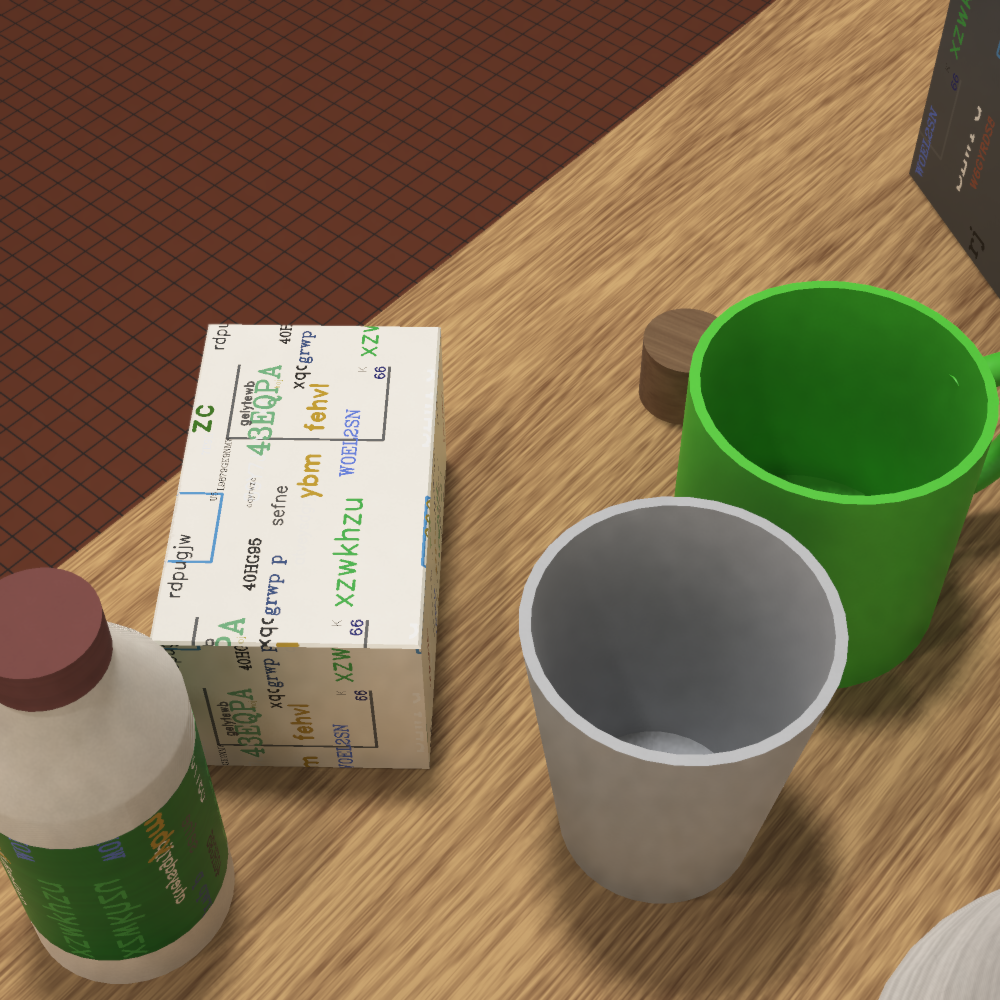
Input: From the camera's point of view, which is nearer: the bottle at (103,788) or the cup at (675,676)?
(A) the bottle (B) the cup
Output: A
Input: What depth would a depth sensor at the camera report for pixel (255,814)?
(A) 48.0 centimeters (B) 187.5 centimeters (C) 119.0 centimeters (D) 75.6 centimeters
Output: A
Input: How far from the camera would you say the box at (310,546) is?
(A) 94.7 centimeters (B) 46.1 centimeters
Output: B
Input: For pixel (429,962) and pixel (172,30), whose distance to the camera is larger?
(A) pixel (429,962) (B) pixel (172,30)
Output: B
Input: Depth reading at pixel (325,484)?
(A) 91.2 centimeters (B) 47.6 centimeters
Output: B
